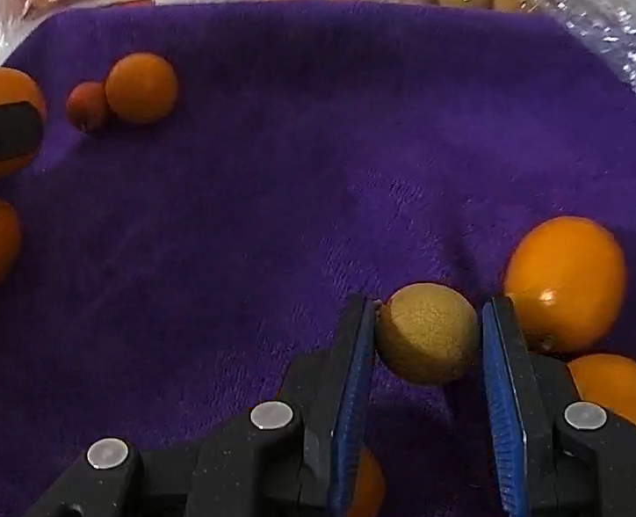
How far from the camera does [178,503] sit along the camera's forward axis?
7.7cm

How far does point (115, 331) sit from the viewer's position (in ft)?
0.566

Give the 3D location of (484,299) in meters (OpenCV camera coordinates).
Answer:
(0.046, 0.012, 0.146)

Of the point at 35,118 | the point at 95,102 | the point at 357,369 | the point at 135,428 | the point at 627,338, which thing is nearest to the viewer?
the point at 357,369

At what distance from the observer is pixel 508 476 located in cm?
7.9

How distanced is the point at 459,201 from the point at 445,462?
0.081 m

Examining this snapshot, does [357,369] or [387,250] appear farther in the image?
[387,250]

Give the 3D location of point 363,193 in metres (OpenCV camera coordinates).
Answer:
(0.015, -0.021, 0.178)

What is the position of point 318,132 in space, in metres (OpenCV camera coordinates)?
(0.000, -0.047, 0.199)

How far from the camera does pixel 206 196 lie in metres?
0.195

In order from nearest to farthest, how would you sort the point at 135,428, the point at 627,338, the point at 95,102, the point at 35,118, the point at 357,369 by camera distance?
1. the point at 357,369
2. the point at 627,338
3. the point at 135,428
4. the point at 35,118
5. the point at 95,102

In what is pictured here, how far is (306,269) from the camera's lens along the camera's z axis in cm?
16.8

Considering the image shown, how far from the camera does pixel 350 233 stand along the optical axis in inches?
6.73

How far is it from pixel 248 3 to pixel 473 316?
0.160 meters

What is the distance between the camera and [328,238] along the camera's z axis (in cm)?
17.2

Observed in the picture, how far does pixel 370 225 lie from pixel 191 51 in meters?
0.118

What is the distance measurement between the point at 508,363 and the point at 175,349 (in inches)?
4.19

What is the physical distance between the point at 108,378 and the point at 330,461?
111 mm

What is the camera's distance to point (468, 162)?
0.175 meters

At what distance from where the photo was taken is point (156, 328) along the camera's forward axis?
6.69 inches

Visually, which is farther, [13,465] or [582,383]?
[13,465]

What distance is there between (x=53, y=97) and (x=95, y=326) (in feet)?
0.440

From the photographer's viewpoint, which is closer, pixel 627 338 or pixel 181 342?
pixel 627 338
